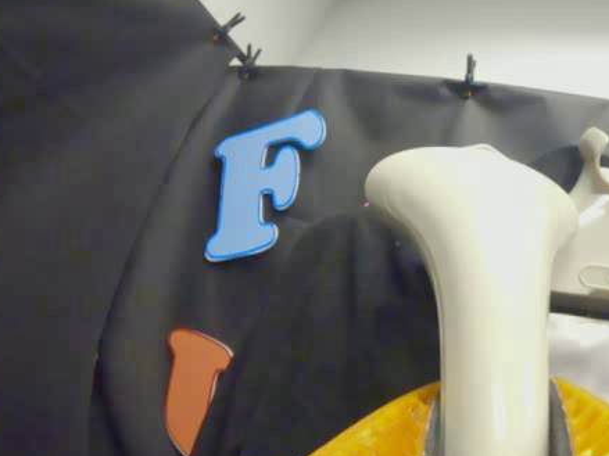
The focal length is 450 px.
Query: What is the distance between the camera and the cream-white garment steamer @ [491, 348]? (in mm) Digits only.
Result: 110
Query: At what distance from the camera does the point at [326, 251] appear? (in mm) Digits only.
Result: 258
Query: I need to know which of the point at [312, 304] and the point at [450, 424] is farther from the camera.
Result: point at [312, 304]
Query: How far is the point at [297, 11] to the point at [450, 424]? (in mm) Digits only.
Result: 2244
Query: The point at [464, 209] — depth? (in mm) Digits only.
Result: 138
Query: The cream-white garment steamer @ [491, 348] and the point at [326, 251]: distance? (in mm) Digits only.
Result: 154
Query: Guess how far the point at [297, 11] is from the lens. (in mm) Digits only.
Result: 1971
